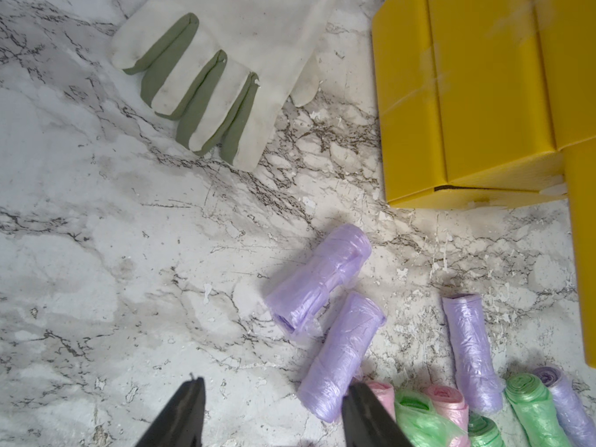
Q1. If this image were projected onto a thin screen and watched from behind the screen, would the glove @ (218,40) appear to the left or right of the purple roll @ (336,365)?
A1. right

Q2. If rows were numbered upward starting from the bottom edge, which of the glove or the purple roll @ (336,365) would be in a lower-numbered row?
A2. the purple roll

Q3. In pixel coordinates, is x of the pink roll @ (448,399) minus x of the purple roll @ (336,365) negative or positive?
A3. positive

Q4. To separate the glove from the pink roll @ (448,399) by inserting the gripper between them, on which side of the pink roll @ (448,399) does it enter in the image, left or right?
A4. left

